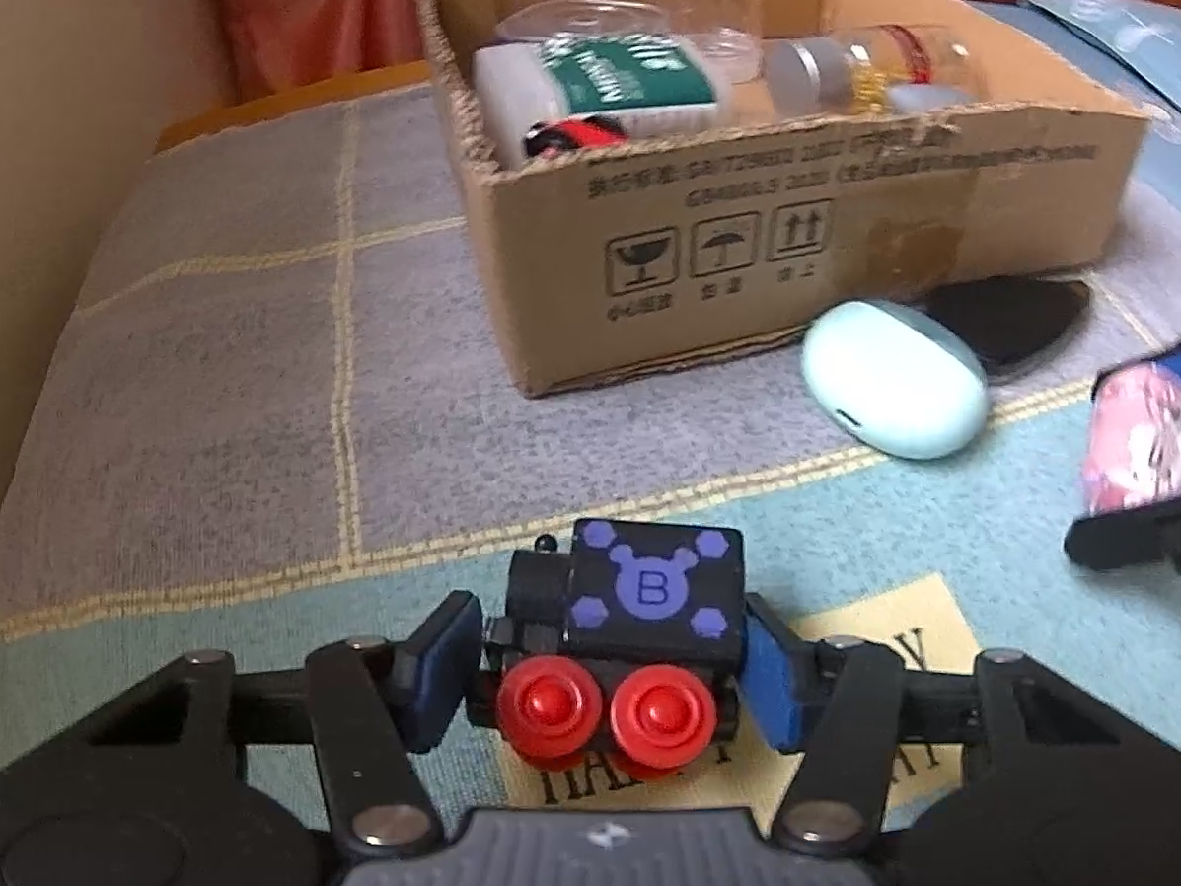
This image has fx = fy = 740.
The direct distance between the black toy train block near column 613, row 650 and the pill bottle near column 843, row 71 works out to 244 millimetres.
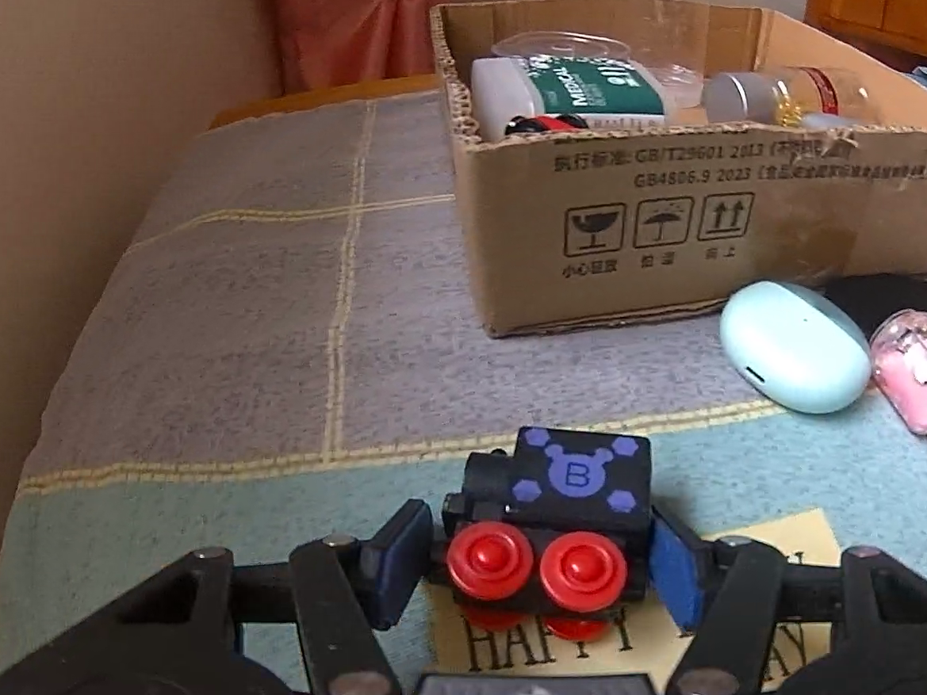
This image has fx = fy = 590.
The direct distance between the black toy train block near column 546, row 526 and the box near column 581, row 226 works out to 97 millimetres.
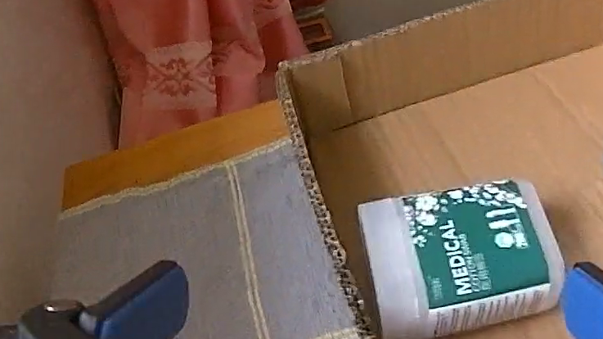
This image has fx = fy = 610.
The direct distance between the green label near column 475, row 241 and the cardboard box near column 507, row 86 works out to 171 millimetres.
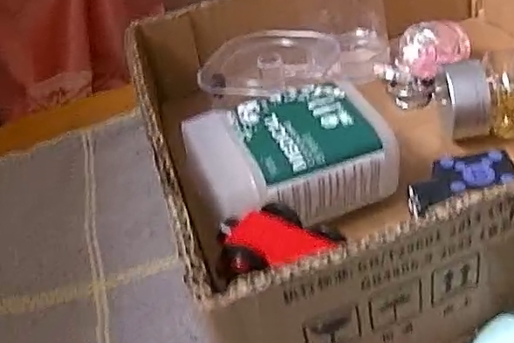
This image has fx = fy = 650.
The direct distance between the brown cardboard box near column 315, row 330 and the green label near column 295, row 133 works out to 98 millimetres.
